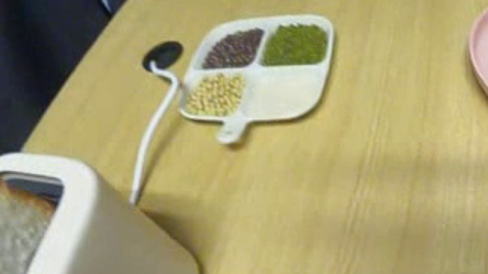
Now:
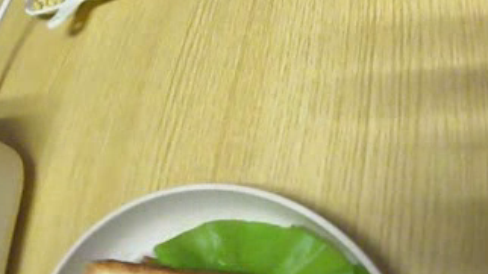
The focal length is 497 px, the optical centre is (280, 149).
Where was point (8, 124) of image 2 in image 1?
[168, 222]
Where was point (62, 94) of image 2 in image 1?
[228, 206]
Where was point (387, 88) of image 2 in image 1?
out of view
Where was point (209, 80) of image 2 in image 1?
[382, 223]
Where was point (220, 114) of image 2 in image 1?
[392, 253]
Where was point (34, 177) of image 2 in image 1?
out of view
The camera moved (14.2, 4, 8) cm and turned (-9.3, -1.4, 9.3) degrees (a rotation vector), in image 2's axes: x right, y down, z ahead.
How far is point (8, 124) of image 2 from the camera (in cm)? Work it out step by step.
Match in image 1: (168, 222)
Lens distortion: too large to triangulate
Depth ≈ 37.8 cm
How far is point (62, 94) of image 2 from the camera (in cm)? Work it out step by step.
Match in image 1: (228, 206)
Lens distortion: too large to triangulate
Depth ≈ 36.5 cm
